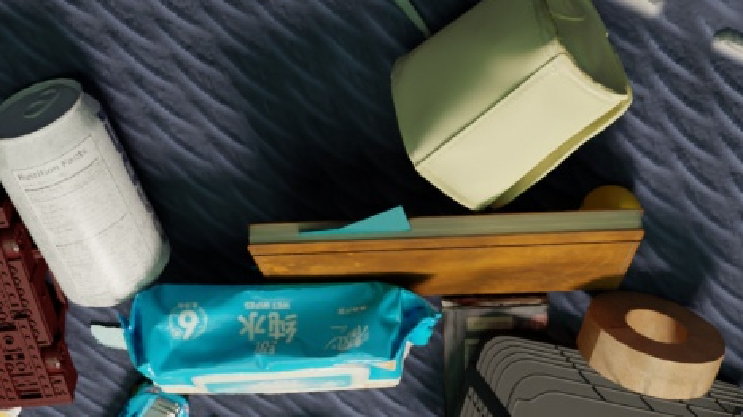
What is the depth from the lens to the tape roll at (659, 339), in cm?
97.4
